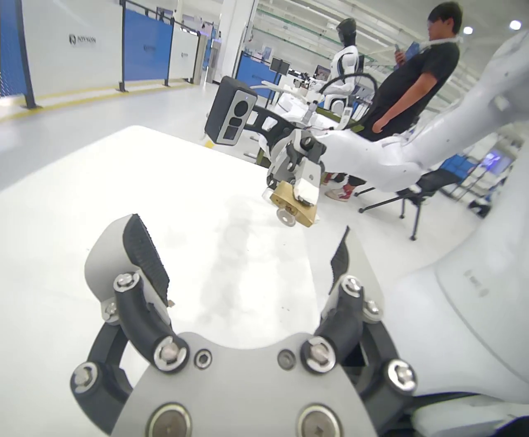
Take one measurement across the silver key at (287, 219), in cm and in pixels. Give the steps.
Real size: about 1.9 cm
Edge pixels: (276, 210), (294, 225)
Apparent size = sqrt((294 - 276)^2 + (225 - 210)^2) = 23 px
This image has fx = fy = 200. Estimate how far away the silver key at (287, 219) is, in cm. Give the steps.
Depth = focal length * real size / apparent size = 200 * 1.9 / 23 = 16.5 cm
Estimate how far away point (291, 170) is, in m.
0.203
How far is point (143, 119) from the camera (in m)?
2.318
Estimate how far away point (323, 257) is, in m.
1.472
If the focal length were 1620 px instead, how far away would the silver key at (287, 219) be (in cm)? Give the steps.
Depth = focal length * real size / apparent size = 1620 * 1.9 / 23 = 133.8 cm
